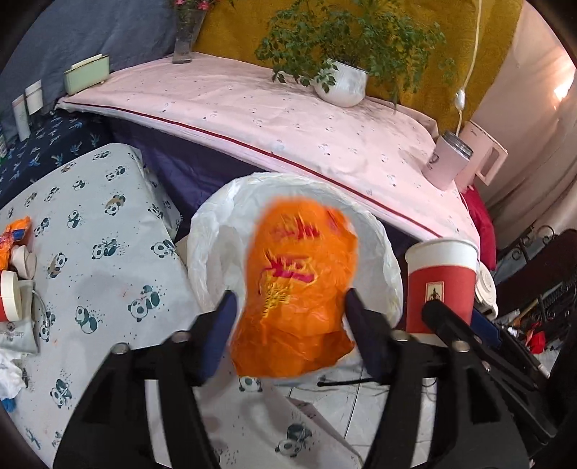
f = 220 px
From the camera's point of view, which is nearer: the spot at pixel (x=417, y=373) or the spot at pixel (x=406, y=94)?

The spot at pixel (x=417, y=373)

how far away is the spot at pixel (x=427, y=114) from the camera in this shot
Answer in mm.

About 661 millimetres

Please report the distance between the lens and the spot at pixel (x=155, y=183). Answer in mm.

About 471 millimetres

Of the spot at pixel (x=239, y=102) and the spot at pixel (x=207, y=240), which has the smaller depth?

The spot at pixel (x=207, y=240)

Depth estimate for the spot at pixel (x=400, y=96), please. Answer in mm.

About 660 millimetres

